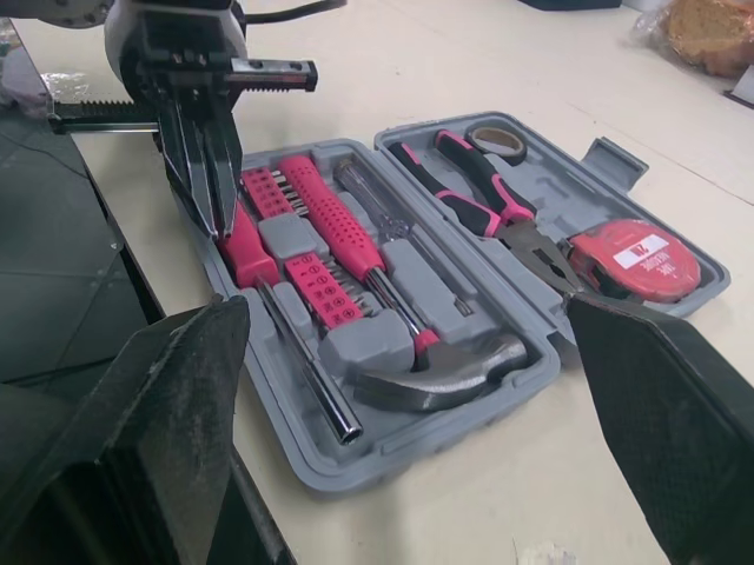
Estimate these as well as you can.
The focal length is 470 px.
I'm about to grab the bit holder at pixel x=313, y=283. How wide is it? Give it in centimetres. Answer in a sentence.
A gripper closing on the bit holder at pixel x=313, y=283 needs an opening of about 1.8 cm.

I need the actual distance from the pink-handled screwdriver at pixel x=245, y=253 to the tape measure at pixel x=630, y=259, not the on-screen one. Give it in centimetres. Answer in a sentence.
In the real scene, the pink-handled screwdriver at pixel x=245, y=253 and the tape measure at pixel x=630, y=259 are separated by 19.4 cm, point to point.

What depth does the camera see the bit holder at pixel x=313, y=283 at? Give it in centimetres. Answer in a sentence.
In camera coordinates, the bit holder at pixel x=313, y=283 has a depth of 21.8 cm.

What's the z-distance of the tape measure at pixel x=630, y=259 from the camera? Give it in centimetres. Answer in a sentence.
Looking through the camera, the tape measure at pixel x=630, y=259 is about 24.0 cm away.

